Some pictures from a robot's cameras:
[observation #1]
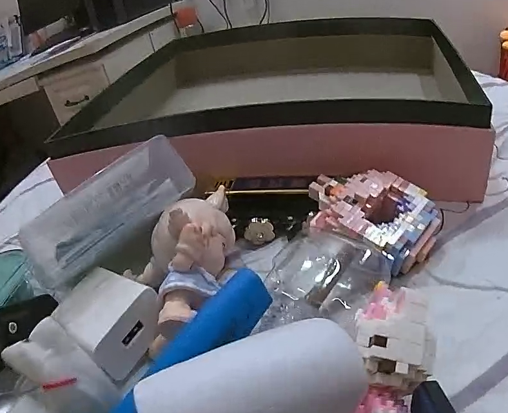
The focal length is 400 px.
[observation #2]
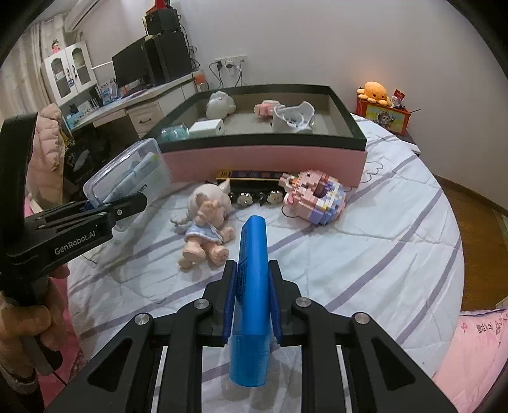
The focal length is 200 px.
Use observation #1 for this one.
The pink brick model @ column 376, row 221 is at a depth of 0.17 metres.
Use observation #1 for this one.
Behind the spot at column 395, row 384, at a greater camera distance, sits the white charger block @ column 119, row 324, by 0.06 metres.
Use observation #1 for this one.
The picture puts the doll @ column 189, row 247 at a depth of 0.17 metres.
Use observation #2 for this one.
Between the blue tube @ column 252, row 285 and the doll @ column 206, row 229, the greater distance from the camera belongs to the doll.
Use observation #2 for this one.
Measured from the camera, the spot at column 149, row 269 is 0.16 metres away.
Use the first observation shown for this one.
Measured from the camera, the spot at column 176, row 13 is 1.33 metres away.
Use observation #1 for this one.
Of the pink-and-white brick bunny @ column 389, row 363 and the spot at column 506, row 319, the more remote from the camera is the spot at column 506, row 319.
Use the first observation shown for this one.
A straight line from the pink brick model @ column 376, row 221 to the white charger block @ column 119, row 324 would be 0.12 metres long.
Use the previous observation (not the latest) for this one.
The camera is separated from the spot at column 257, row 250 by 0.20 metres.
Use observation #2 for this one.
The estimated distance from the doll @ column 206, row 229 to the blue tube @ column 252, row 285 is 0.07 metres.
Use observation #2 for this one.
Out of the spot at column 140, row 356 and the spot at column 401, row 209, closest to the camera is the spot at column 140, row 356.
